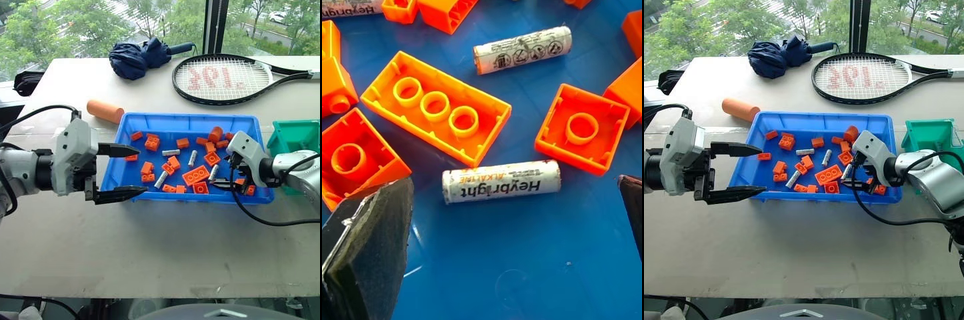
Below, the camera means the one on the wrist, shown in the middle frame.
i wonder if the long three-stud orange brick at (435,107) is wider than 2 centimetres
Yes
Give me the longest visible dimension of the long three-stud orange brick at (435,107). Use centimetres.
6.1 centimetres
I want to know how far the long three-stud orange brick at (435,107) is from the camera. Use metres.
0.133 metres
